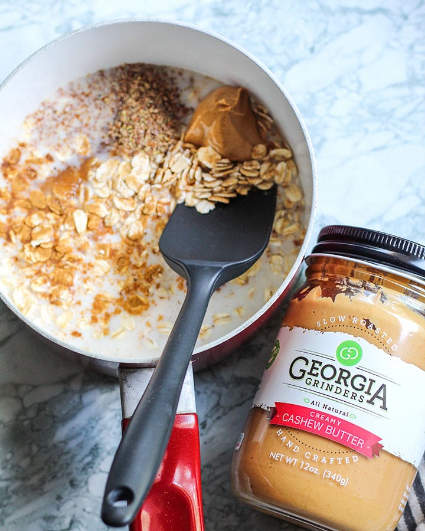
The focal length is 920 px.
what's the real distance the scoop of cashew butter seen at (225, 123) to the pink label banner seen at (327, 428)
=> 187 millimetres
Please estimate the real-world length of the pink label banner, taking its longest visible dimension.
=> 57 millimetres
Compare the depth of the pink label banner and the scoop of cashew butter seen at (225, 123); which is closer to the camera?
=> the pink label banner
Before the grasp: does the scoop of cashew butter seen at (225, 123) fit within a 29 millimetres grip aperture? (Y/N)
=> N
